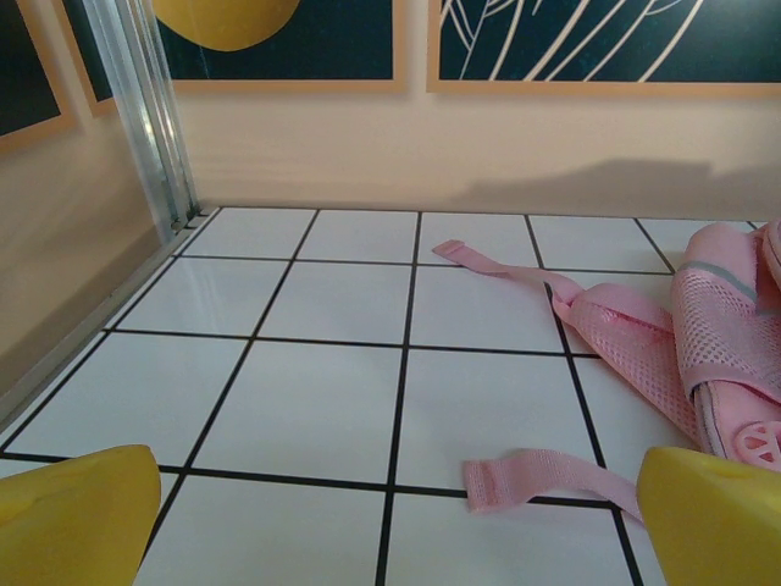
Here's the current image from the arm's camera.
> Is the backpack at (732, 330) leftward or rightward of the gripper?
The answer is right.
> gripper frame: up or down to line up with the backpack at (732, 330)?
To aim directly at the backpack at (732, 330), the end effector must shift, in its own frame, down.
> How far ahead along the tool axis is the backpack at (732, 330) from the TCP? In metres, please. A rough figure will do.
Still 0.15 metres.
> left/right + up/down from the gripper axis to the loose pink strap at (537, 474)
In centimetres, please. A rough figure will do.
It's 7 centimetres to the right and 10 centimetres down in the gripper's frame.
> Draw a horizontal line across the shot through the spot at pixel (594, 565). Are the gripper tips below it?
No.
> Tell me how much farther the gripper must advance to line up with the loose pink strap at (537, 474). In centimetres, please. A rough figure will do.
Looks like 10 centimetres.
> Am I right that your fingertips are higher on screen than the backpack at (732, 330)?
No.
